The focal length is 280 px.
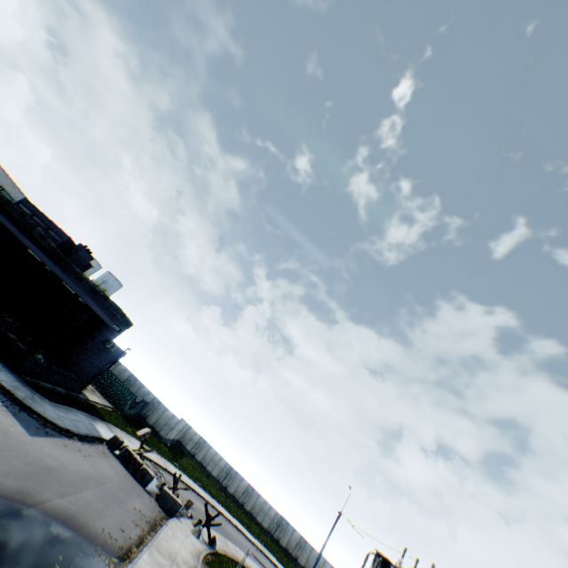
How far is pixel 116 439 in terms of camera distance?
21.3 metres

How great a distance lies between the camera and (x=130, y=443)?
25.8 m

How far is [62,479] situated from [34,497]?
8.93ft

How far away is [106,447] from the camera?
67.2ft

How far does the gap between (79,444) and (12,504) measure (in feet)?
30.2

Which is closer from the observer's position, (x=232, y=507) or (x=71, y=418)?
(x=71, y=418)

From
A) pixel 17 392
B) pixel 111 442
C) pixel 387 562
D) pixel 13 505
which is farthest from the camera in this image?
pixel 111 442

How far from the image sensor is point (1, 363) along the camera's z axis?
17375mm

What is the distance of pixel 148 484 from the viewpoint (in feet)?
66.6

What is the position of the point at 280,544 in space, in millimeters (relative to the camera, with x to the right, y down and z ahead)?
(-480, 40270, 43906)

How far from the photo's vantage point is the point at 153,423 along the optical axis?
38.4 meters

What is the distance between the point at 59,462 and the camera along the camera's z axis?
13648 mm

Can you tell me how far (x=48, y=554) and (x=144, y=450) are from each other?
1592 centimetres

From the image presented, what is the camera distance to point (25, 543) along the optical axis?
840cm

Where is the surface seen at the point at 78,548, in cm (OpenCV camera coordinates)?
(-722, 928, 998)

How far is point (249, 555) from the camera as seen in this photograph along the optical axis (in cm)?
2748

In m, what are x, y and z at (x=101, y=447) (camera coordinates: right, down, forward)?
(-12.70, 11.41, 19.78)

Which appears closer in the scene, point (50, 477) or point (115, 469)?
point (50, 477)

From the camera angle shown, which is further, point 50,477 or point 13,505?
point 50,477

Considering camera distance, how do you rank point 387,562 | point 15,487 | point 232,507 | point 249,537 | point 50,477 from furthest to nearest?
point 232,507
point 249,537
point 387,562
point 50,477
point 15,487

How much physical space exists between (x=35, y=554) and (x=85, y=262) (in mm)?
25938

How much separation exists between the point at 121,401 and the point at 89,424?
550 inches

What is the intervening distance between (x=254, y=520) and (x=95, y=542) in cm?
4354
